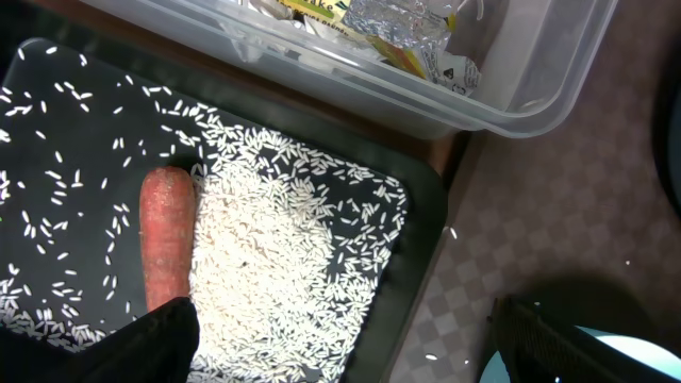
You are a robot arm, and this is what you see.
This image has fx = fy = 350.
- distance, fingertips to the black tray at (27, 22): 24.3 cm
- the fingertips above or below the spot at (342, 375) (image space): above
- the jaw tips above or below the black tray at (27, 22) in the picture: below
